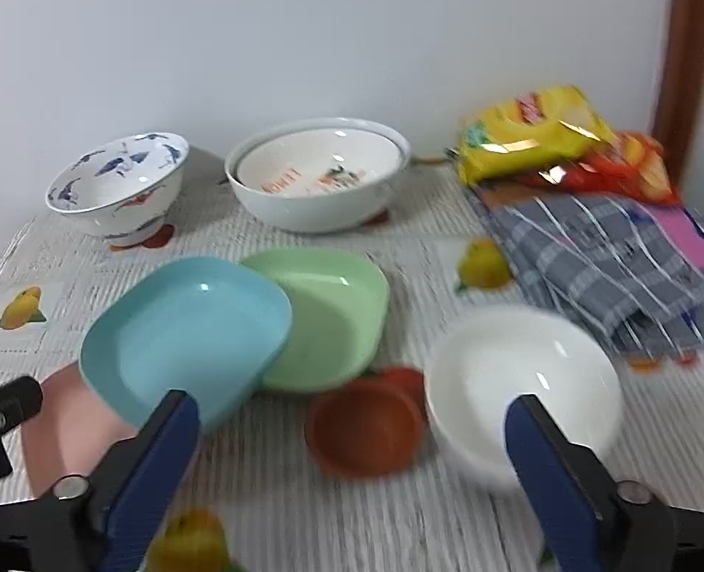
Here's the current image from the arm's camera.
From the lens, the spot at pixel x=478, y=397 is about 28.8 cm away.
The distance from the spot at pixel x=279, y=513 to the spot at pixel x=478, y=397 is 15.0 cm.
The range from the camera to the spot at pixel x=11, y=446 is 27.3 cm.
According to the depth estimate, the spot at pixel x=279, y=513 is 24.8 cm from the camera.
